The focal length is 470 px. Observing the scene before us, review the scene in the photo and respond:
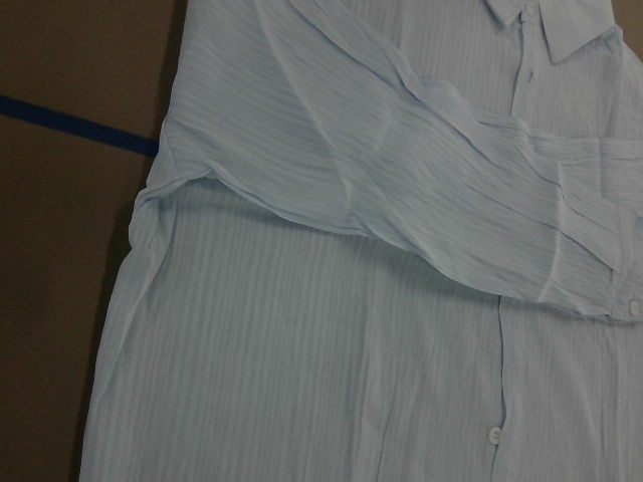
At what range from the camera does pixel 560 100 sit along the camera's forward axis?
0.416 metres

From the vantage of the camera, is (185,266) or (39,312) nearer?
(39,312)

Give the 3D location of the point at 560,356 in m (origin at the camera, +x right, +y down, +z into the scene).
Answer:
(0.192, 0.091, 0.376)

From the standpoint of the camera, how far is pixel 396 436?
0.303 m

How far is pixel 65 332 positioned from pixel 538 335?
1.078ft

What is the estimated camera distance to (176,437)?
247 mm

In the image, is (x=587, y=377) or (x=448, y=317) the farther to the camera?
(x=587, y=377)

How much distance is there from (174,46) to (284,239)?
130 mm

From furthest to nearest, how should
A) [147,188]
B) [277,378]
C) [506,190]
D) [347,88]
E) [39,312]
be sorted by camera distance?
1. [506,190]
2. [347,88]
3. [277,378]
4. [147,188]
5. [39,312]

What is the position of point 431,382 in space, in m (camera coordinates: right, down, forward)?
(0.075, 0.095, 0.320)

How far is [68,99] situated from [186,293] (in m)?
0.119

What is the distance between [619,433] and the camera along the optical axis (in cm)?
39.6

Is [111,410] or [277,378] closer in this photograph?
[111,410]

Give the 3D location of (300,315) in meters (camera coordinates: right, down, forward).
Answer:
(-0.013, 0.044, 0.286)

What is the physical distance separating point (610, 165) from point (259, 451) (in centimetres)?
39.5

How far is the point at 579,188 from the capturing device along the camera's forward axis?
0.408 meters

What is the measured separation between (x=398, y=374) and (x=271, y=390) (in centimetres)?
8.8

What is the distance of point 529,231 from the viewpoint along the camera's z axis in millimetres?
367

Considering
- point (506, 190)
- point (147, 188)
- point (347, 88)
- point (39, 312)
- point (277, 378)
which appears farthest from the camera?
point (506, 190)

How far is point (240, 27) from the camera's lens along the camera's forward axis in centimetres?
29.0

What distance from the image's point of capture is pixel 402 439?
305 millimetres

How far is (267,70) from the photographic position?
294mm

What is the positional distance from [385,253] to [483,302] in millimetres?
93
